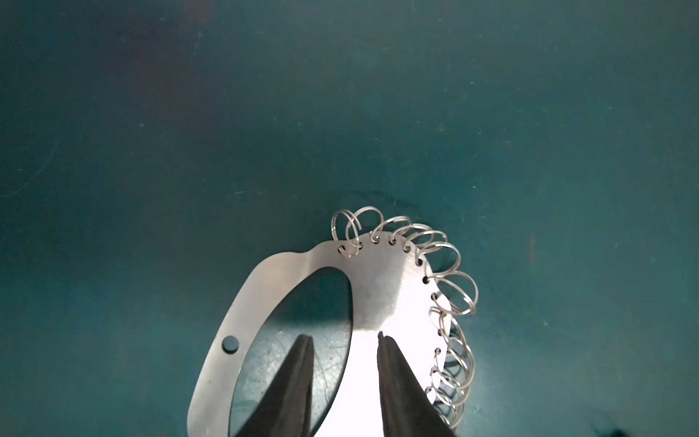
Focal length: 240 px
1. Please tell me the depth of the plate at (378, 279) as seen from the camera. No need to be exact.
around 13 cm
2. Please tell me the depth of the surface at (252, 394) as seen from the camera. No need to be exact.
around 13 cm
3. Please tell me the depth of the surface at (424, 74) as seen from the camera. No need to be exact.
around 14 cm
